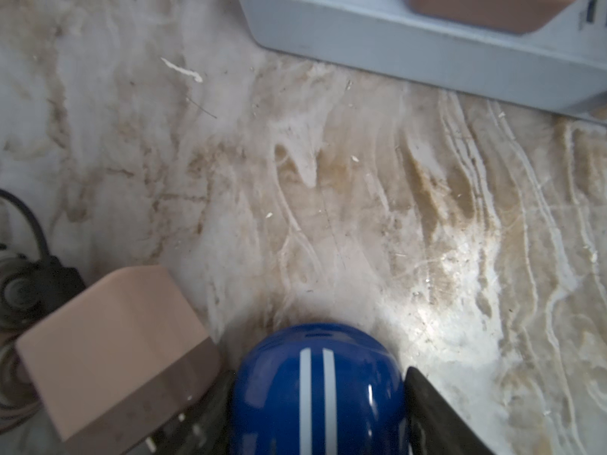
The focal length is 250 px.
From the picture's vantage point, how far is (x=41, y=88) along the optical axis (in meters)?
0.109

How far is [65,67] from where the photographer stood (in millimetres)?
109

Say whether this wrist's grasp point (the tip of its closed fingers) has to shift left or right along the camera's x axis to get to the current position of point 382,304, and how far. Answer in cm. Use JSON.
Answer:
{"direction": "right", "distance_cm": 2.4}

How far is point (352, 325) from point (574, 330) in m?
0.089

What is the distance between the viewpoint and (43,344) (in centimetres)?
7.5

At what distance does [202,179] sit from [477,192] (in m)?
0.109

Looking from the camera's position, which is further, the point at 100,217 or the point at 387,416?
the point at 100,217

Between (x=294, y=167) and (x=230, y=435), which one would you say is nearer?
(x=230, y=435)

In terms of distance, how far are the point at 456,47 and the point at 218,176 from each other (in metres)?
0.091

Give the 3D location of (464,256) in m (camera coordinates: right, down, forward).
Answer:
(0.064, 0.011, 0.097)

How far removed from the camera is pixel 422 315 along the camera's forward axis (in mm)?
96

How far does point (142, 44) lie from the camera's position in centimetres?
10.9

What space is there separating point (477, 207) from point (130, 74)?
0.479 feet

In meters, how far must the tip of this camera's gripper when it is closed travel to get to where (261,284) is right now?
0.041

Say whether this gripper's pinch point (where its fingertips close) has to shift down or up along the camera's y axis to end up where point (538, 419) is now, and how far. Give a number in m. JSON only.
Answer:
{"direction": "down", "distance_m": 0.017}

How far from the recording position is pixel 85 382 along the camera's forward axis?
0.073m

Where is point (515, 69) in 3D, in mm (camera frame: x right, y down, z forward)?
(69, -48, 80)

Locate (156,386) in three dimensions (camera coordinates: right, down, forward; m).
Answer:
(-0.040, 0.041, 0.072)

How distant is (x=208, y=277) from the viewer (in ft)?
0.331

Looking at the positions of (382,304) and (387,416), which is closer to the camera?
(387,416)

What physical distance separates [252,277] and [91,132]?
82mm

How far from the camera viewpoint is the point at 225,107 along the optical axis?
0.345ft

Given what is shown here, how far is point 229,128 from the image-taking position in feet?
0.343

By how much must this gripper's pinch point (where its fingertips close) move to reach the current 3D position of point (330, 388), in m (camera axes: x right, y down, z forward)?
(0.000, -0.012, -0.024)

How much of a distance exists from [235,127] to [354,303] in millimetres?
80
